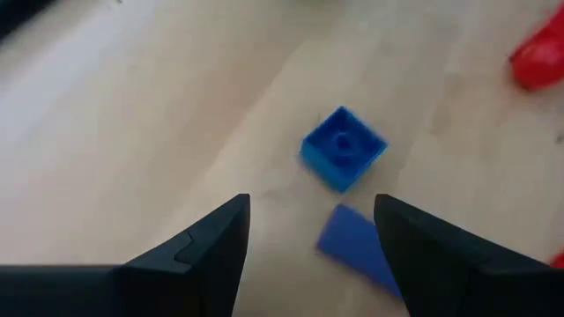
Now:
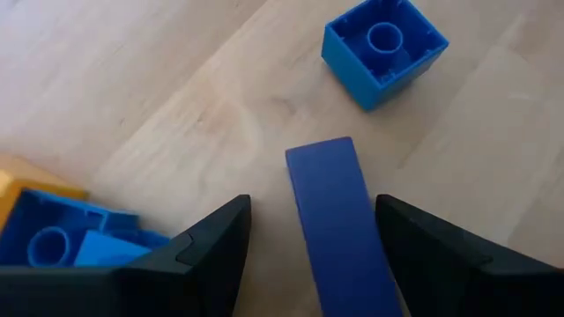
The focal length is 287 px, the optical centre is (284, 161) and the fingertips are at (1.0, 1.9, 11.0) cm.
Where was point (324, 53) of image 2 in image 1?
[304, 157]
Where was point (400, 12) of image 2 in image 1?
[352, 125]
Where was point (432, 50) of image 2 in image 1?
[379, 149]
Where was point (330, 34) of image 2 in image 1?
[306, 144]
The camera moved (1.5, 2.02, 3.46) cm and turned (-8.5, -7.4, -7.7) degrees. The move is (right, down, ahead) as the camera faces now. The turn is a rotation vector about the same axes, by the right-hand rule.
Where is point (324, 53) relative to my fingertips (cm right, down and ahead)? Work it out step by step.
Match in image 1: (304, 157)
Lens distortion: small
Without the rotation = (304, 157) rotated by (8.5, 7.4, 7.7) degrees = (346, 119)
Disparity in y = 119 - 53 = 66 px
Pixels from centre = 119 - 161 = -42 px
Depth = (focal length × move down - pixels from centre × move ahead) / disparity = (287 × 2.02 - (-42) × 3.46) / 66 = (579.74 - (-145.32)) / 66 = 725.06 / 66 = 11.0 cm
Right of the camera = (x - centre x) × depth / focal length = (324 - 284) × 11.0 / 287 = 1.5 cm
Down from the camera = (y - centre y) × depth / focal length = (53 - 161) × 11.0 / 287 = -4.1 cm
From the fingertips = (right, down, depth) - fingertips = (1.5, -4.1, 11.0) - (1.0, 1.9, 11.0) = (0.5, -6.0, 0.0) cm
Between the fingers? no
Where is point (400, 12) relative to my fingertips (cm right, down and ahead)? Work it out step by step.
Match in image 1: (352, 125)
Lens distortion: small
Without the rotation = (352, 125) rotated by (8.5, 7.4, 7.7) degrees = (403, 91)
Disparity in y = 91 - 12 = 79 px
Pixels from centre = 91 - 161 = -70 px
Depth = (focal length × move down - pixels from centre × move ahead) / disparity = (287 × 2.02 - (-70) × 3.46) / 79 = (579.74 - (-242.2)) / 79 = 821.94 / 79 = 10.4 cm
Right of the camera = (x - centre x) × depth / focal length = (400 - 284) × 10.4 / 287 = 4.2 cm
Down from the camera = (y - centre y) × depth / focal length = (12 - 161) × 10.4 / 287 = -5.4 cm
From the fingertips = (right, down, depth) - fingertips = (4.2, -5.4, 10.4) - (1.0, 1.9, 11.0) = (3.2, -7.3, -0.6) cm
Between the fingers? no
